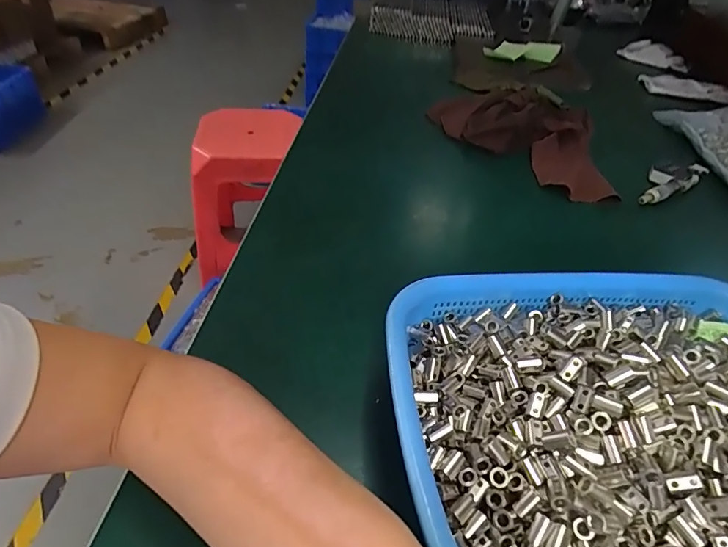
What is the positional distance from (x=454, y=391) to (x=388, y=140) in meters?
0.513

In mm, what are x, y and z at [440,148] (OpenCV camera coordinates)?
(116, -190, 704)

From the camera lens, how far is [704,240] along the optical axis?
58.1cm

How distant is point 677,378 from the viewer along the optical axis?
0.282 meters

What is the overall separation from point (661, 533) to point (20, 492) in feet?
3.904

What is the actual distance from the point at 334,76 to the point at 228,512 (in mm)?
875

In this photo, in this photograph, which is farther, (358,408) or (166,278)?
(166,278)

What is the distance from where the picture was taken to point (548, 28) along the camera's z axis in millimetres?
1147

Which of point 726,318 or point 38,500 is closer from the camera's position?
point 726,318

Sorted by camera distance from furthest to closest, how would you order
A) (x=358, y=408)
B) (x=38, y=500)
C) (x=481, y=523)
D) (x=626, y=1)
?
(x=626, y=1), (x=38, y=500), (x=358, y=408), (x=481, y=523)

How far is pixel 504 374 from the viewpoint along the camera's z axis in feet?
0.930

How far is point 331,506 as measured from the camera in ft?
0.570

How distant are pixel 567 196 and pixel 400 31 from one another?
701 millimetres

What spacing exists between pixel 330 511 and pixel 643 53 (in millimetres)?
1307

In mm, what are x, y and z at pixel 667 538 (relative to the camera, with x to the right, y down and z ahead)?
(147, 128, 224)

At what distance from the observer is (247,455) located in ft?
0.655

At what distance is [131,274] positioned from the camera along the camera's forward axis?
161.3 centimetres

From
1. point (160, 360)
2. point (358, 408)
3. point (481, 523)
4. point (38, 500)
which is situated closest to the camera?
point (481, 523)

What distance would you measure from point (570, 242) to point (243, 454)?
512 millimetres

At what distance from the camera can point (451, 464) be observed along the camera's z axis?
0.792 feet

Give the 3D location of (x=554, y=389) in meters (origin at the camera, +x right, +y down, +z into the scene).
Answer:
(0.111, 0.067, 0.268)

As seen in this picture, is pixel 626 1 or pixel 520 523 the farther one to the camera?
pixel 626 1

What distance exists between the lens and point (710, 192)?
61.3 centimetres
